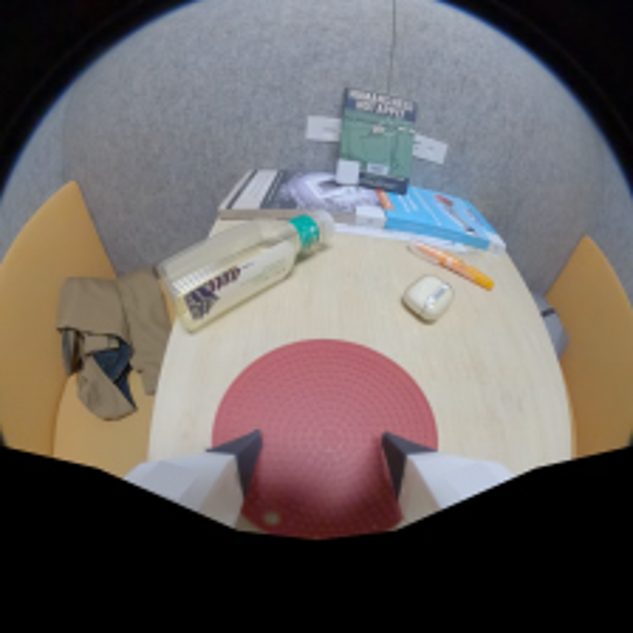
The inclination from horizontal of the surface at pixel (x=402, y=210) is 1 deg.
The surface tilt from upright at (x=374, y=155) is 16 deg.
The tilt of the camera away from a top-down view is 40 deg.
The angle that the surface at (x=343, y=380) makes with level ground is 1 deg.
